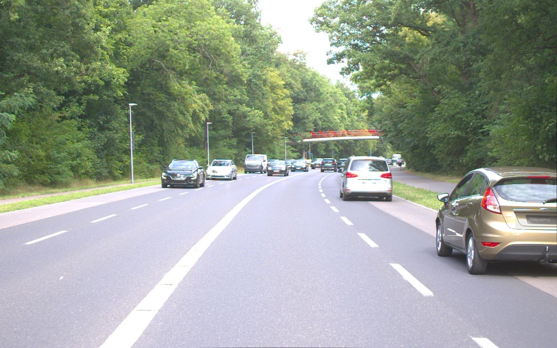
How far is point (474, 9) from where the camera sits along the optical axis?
2663 inches

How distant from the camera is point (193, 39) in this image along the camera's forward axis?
72514 mm

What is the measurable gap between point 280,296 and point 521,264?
3.19 meters

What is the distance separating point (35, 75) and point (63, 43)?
2.27 m

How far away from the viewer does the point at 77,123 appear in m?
59.1

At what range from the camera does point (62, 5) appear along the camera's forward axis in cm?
4782

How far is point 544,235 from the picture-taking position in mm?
12082

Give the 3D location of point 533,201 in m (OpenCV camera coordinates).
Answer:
(3.16, 0.38, 12.22)

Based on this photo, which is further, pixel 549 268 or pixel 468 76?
pixel 468 76

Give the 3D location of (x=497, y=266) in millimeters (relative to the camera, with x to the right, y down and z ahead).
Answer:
(2740, 1180, 12353)

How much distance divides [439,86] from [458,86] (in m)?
5.22

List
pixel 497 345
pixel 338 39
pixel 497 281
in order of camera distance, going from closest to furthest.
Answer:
pixel 497 345 < pixel 497 281 < pixel 338 39

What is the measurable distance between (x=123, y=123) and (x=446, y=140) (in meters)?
23.2

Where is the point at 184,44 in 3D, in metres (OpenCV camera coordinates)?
(-6.81, -9.31, 73.81)

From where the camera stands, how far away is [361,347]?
8.12m

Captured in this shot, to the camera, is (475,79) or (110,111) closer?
(110,111)

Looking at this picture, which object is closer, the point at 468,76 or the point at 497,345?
the point at 497,345

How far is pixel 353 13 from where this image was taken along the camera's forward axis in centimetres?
7117

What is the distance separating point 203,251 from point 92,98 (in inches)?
1972

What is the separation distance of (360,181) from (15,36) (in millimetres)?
19546

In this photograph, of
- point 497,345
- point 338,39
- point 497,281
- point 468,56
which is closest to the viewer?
point 497,345

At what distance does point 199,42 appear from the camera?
73.3 m

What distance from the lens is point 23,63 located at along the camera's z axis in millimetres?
52861
